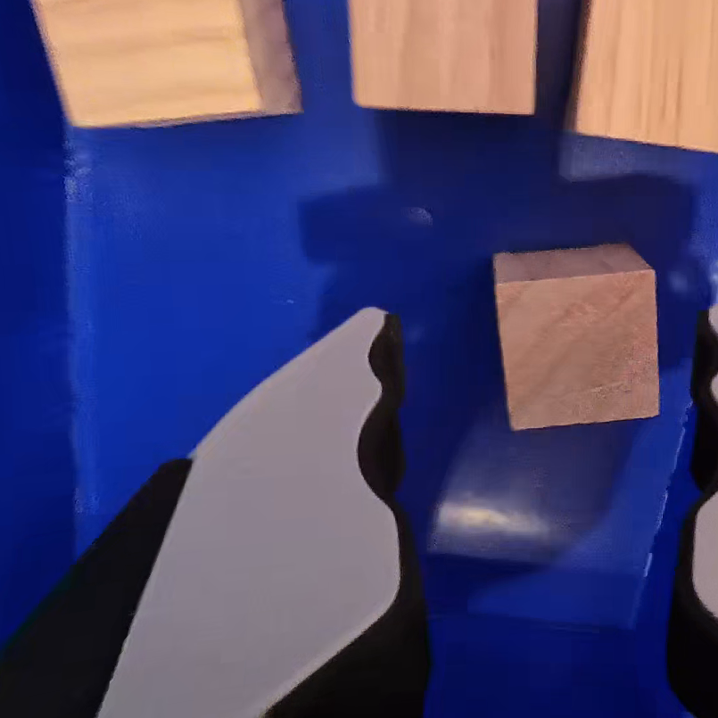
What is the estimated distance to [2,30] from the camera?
18.8 cm

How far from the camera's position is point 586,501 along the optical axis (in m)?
0.223

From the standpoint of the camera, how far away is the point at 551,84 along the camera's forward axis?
0.185m

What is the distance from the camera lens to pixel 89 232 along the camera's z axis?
223 millimetres

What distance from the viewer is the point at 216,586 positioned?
82 mm

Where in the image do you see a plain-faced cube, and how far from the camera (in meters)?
(574, 337), 0.166 meters

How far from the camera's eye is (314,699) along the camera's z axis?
0.069 metres

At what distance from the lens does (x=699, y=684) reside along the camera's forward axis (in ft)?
0.220

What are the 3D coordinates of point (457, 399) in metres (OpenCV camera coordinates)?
(0.033, 0.012, 0.219)

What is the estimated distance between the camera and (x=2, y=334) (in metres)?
0.208
